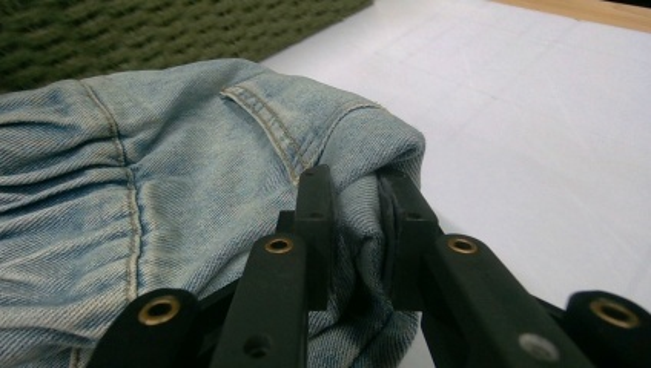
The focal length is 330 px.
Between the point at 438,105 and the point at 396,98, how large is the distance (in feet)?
0.107

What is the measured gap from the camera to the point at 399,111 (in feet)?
0.847

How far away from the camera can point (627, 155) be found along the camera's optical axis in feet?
0.669

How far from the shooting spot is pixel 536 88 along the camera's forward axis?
25.5 cm

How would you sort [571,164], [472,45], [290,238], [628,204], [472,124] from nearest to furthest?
[290,238] → [628,204] → [571,164] → [472,124] → [472,45]

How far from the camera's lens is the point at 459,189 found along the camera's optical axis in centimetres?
20.3

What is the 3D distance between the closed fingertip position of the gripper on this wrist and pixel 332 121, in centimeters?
4.2

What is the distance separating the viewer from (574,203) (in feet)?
0.614

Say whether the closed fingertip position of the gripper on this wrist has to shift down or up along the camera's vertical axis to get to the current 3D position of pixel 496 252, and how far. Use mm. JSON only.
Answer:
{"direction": "down", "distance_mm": 29}

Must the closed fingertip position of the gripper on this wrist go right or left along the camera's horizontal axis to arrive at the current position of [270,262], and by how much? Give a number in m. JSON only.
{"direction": "left", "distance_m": 0.020}

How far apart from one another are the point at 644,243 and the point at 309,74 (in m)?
0.260

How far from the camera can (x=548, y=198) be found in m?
0.191

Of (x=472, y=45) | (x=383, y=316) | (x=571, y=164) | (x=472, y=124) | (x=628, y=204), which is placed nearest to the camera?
(x=383, y=316)

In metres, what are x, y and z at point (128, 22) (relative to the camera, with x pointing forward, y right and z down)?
(0.244, -0.145, -0.119)

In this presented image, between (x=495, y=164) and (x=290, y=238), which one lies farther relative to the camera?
(x=495, y=164)

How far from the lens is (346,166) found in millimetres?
106

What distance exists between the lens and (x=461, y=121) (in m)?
0.242

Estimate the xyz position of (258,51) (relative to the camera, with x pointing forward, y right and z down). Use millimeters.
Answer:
(326, -65, -130)

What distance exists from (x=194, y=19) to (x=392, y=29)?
0.193 meters

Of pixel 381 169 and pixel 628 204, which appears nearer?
pixel 381 169

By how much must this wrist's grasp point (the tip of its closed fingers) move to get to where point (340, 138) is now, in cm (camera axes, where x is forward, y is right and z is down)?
(1.3, -0.3, -2.3)

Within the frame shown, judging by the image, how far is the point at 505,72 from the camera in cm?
27.3

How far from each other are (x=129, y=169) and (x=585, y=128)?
0.282 meters

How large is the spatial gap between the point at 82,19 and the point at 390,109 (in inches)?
8.91

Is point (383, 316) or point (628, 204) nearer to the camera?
point (383, 316)

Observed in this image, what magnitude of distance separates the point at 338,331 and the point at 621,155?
8.52 inches

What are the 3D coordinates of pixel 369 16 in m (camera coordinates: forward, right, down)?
(0.372, 0.050, -0.188)
